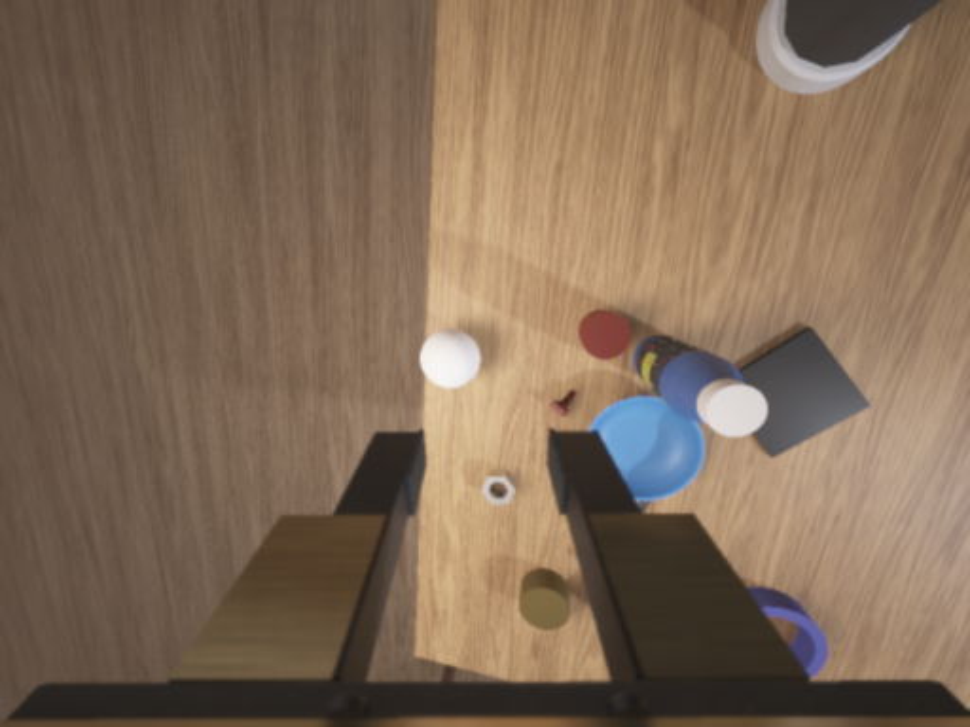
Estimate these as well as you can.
| lateral correction for the cylinder @ <605, 334> | right |
| depth to the bowl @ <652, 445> | 34.3 centimetres |
| offset to the nut @ <493, 491>, gripper frame | right: 0.9 centimetres, down: 20.7 centimetres and forward: 20.4 centimetres |
| pixel <864, 307> alignment move from the tool axis | right: 31.6 centimetres and up: 0.2 centimetres |
| the cylinder @ <544, 599> up/down from approach axis (gripper frame) | down: 30.8 centimetres |
| the tile L-R distance from jaws | right: 27.8 centimetres |
